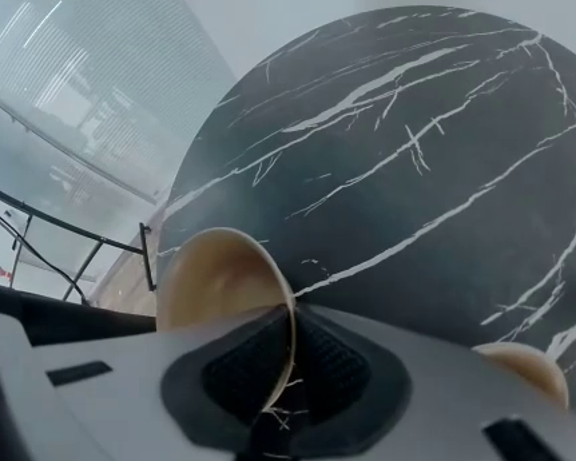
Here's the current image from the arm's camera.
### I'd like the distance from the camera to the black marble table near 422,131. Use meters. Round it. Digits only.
0.16

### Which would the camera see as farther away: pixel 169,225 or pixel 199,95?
pixel 199,95

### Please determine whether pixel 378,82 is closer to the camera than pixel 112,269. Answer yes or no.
yes

